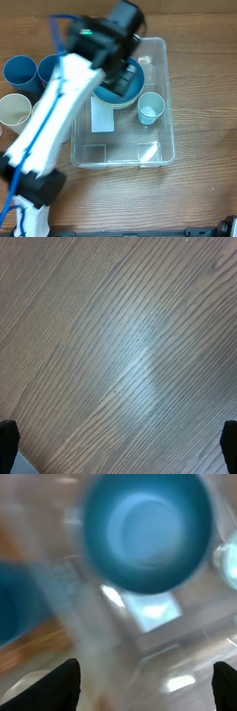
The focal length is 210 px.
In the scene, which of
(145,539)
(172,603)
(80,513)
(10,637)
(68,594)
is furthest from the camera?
(68,594)

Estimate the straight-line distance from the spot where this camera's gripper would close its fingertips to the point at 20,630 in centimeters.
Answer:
17.5

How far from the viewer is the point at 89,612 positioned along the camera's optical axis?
15.24 inches

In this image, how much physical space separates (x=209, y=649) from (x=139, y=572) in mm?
180

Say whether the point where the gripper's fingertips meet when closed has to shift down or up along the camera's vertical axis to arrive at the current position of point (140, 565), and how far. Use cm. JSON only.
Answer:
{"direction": "up", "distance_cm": 7.3}

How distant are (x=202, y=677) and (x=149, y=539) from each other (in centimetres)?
25.1

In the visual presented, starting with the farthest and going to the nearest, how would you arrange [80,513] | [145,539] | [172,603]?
[172,603] → [145,539] → [80,513]

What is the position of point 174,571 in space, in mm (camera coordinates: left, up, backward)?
(-75, 29, -283)

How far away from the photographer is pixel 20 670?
436mm

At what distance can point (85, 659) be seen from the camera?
40.2 centimetres

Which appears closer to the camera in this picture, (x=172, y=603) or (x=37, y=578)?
(x=37, y=578)

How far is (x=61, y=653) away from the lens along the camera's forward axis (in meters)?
0.411

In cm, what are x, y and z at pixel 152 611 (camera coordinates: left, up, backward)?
(-5.8, -3.2, -35.7)

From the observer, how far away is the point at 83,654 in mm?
402

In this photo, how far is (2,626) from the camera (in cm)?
24.2

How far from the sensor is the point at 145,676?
0.379 m

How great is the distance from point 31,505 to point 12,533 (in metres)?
0.061

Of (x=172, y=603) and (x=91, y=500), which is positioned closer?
(x=91, y=500)

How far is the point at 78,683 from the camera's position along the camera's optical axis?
0.326 ft

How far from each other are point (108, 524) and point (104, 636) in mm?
192

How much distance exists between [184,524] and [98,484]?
4.90 inches

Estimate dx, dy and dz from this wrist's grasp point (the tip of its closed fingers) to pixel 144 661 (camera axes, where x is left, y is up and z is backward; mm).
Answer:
(-34, -89, -281)

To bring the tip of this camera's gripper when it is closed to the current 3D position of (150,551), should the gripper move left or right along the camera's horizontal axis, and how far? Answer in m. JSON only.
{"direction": "right", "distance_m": 0.035}

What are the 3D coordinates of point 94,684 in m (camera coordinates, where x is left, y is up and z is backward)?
(0.029, -0.115, -0.274)

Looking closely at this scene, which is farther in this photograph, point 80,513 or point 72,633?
point 72,633

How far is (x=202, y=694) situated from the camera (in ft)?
1.180

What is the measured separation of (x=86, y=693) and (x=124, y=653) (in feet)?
0.463
